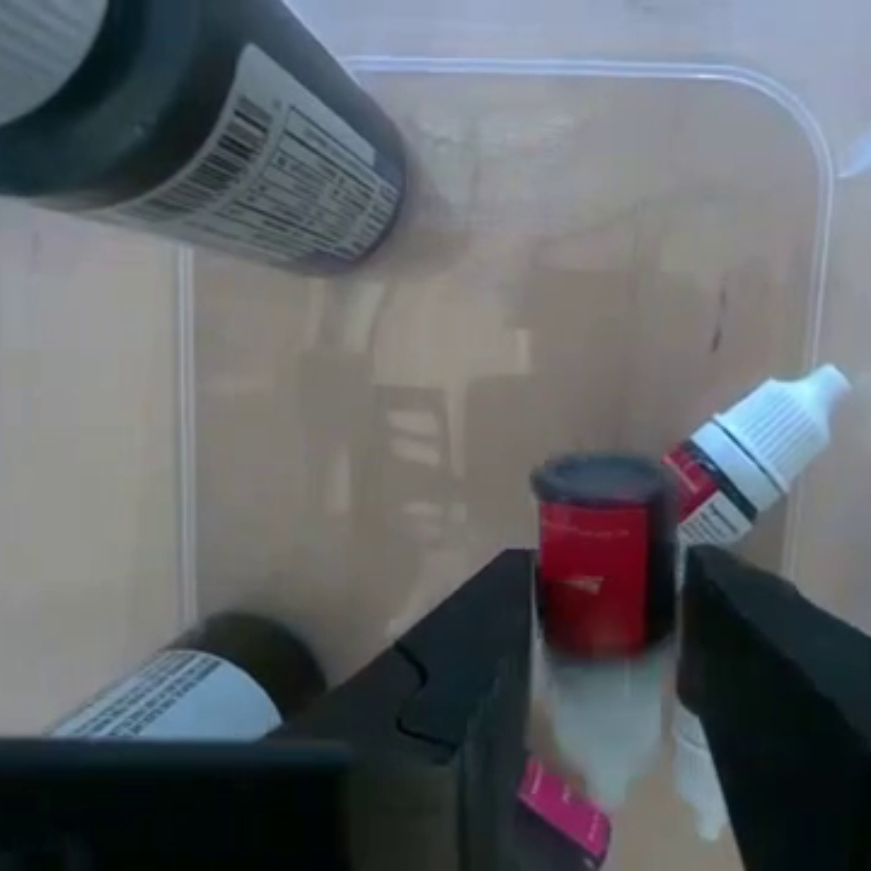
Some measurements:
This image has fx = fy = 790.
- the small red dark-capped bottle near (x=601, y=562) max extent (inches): 1
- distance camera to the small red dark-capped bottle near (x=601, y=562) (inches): 4
